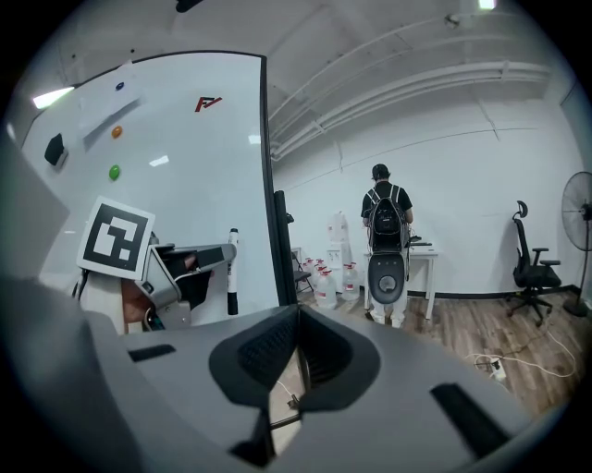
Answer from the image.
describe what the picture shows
A fisheye view past a gripper's jaws shows a whiteboard with magnets and a marker on the left, a device with a square black-and-white tag in front of it, and a room with a person wearing a backpack at a white table, water jugs, an office chair and a fan.
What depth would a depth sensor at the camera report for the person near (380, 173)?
It's about 1.23 m away.
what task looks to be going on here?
Someone seems to be using a hand-held gripper device at a whiteboard, near a marker.
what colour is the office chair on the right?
Black
